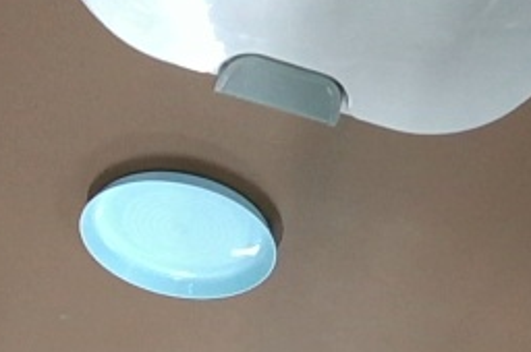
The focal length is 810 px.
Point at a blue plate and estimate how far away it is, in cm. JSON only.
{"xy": [175, 232], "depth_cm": 75.7}
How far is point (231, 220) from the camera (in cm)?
73.0
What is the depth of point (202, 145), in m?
0.67
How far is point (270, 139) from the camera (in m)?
0.66
